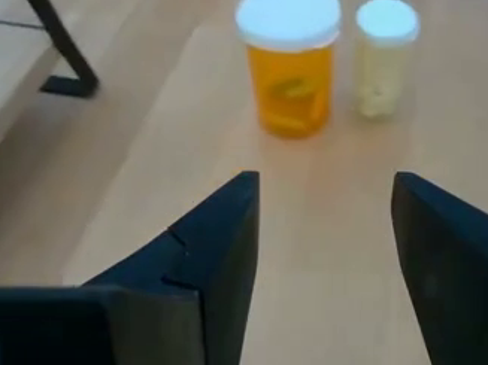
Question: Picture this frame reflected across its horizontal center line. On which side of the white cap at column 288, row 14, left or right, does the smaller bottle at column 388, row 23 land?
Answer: right

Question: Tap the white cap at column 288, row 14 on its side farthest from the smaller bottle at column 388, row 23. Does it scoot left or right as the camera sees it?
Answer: right

